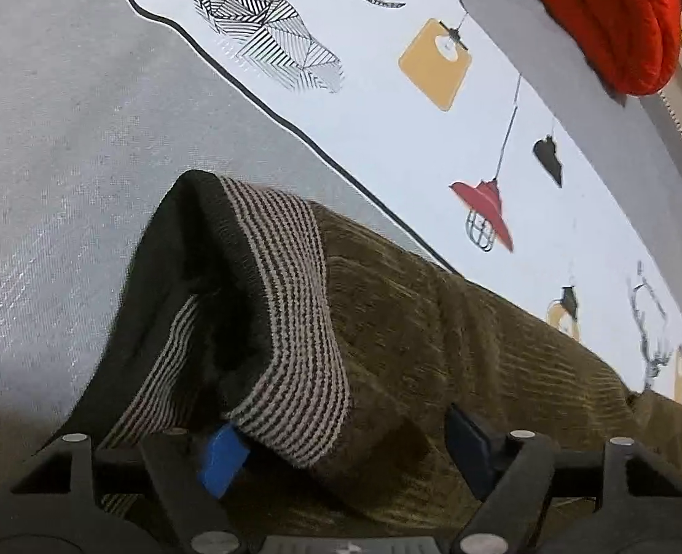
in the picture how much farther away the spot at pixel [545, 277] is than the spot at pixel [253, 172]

15.0 cm

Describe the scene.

A brownish knit cloth with a dark edge and a light striped band lies bunched up in front of a gripper. Behind it is a grey surface with a white panel printed with hanging lamps and line drawings. Something red and soft sits in the top right corner.

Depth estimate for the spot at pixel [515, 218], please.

39.3 cm

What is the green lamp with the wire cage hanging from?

The lamp with the wire cage is red, not green, and it hangs from a thin printed cord.

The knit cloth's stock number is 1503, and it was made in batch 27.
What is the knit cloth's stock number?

1503

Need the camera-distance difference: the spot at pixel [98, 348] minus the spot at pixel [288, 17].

-11.1 cm

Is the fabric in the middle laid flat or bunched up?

Bunched up

